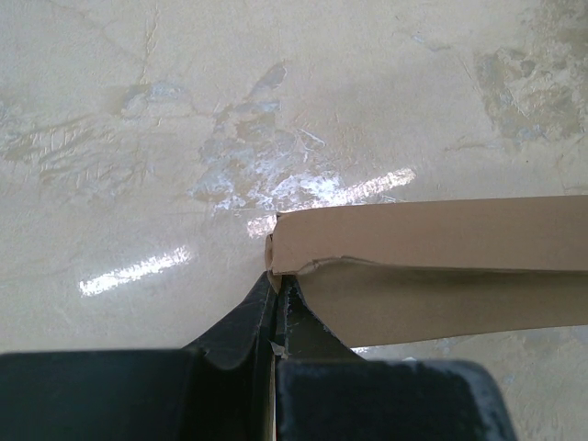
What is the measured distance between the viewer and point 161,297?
0.23 meters

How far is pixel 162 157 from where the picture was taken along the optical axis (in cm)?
24.6

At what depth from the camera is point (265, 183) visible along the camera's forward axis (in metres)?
0.25

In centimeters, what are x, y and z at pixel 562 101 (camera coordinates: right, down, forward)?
(20.3, -9.4, 27.4)

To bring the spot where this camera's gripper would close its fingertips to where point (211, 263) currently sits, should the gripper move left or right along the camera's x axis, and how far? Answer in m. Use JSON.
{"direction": "left", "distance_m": 0.051}

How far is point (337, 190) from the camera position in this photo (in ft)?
0.83

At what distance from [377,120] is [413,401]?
251 millimetres

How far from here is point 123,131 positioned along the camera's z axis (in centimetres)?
24.7

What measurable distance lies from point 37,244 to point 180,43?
0.17 meters

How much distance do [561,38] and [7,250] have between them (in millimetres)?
434

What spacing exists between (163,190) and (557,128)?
0.30m

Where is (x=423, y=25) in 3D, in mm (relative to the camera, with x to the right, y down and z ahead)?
(95, -153, 274)

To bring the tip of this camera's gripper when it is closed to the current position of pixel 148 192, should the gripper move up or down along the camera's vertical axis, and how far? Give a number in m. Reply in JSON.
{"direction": "up", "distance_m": 0.045}

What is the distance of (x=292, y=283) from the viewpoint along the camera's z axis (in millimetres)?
131

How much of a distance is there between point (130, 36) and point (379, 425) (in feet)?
0.99

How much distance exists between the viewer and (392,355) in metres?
0.24

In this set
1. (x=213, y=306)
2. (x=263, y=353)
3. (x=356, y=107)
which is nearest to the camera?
(x=263, y=353)

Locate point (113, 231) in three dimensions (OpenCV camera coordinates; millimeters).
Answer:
(-125, 5, 238)

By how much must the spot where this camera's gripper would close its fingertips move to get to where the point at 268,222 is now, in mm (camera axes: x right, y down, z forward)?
(-13, -25, 98)

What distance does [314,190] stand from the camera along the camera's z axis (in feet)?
0.82

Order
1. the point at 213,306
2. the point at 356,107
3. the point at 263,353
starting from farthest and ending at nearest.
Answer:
the point at 356,107 → the point at 213,306 → the point at 263,353

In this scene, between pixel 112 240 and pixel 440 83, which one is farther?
pixel 440 83

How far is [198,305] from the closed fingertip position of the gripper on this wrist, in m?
0.11

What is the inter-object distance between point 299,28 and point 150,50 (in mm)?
110

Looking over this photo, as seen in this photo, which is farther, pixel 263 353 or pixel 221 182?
pixel 221 182

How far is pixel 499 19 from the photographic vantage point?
279 millimetres

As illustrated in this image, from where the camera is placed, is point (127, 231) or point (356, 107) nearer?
point (127, 231)
